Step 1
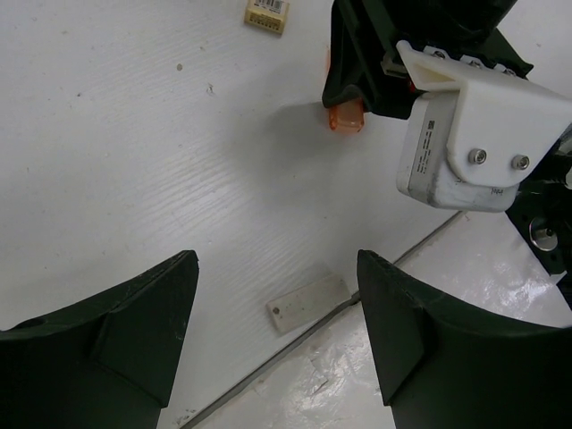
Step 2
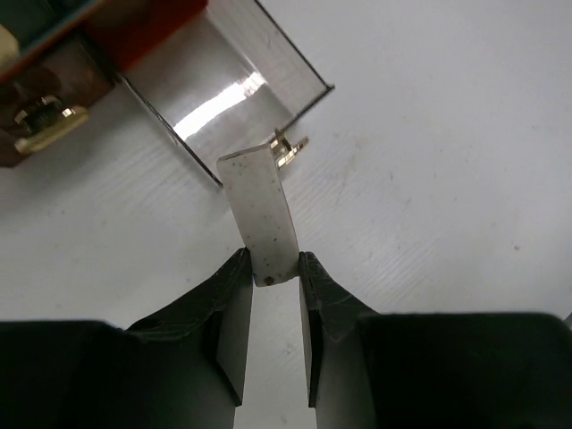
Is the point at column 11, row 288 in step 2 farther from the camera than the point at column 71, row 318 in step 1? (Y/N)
Y
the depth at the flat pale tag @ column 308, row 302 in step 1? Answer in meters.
0.23 m
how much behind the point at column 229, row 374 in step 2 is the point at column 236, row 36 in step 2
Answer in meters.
0.14 m
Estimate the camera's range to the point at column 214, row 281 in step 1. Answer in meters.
0.23 m
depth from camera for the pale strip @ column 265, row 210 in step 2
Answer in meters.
0.13 m
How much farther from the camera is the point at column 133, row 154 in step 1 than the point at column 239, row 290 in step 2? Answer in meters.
0.12 m
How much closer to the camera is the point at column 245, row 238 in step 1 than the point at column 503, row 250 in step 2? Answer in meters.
0.05 m
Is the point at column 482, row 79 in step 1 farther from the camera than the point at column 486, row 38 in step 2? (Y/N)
N
